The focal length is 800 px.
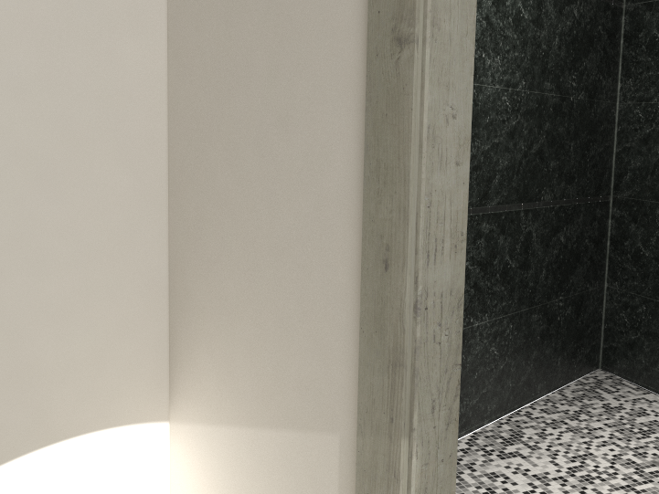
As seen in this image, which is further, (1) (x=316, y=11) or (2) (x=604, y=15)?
(2) (x=604, y=15)

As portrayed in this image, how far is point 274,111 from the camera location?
1933 mm

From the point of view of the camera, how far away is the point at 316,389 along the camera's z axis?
6.14 ft

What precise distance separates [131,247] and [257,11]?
0.78 m

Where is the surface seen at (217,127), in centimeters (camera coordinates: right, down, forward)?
(-28, -31, 216)

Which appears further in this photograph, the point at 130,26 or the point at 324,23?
the point at 130,26

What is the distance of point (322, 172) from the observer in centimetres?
179

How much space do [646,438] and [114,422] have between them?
2455mm

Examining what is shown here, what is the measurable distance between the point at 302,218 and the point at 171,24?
806 millimetres

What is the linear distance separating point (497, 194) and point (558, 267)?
30.2 inches

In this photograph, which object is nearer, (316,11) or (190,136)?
(316,11)

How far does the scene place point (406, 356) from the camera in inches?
62.4

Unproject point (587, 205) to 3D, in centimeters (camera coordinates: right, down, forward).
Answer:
(145, -23, 436)

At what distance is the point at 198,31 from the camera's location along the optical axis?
86.8 inches

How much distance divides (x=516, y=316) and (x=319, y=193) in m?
2.37

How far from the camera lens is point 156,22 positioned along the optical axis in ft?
7.62

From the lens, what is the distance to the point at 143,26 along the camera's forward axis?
7.54ft

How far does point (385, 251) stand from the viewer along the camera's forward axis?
1.61m

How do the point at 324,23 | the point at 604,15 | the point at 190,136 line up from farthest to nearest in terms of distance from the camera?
the point at 604,15, the point at 190,136, the point at 324,23

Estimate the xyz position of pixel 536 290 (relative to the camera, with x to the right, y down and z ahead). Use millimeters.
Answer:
(1063, 230, 4040)

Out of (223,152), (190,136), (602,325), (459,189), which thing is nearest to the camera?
(459,189)

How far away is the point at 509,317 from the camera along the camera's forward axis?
3.88m

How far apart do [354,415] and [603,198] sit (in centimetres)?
321
